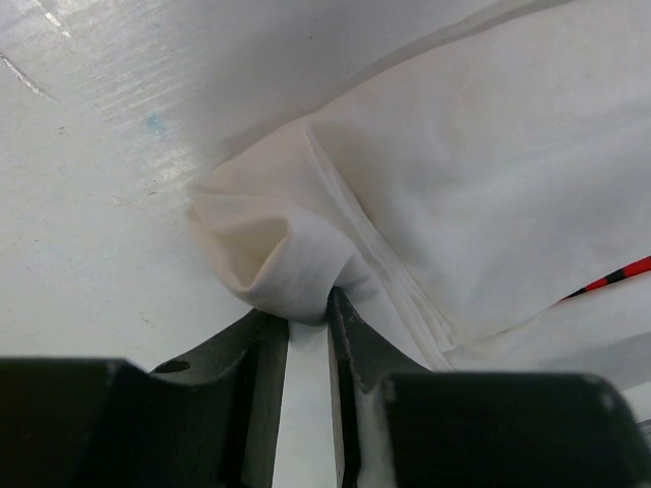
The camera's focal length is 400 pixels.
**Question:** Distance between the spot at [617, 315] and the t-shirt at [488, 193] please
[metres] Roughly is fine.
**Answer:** Approx. 0.12 m.

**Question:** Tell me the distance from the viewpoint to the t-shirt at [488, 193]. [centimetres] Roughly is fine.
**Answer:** Approx. 14 cm.

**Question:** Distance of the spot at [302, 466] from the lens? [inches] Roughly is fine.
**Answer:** Approx. 10 in.

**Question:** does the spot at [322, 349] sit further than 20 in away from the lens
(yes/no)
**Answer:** No.

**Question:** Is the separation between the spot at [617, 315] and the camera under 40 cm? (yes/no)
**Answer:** Yes.

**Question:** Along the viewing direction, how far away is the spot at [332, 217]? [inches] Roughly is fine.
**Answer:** Approx. 5 in.

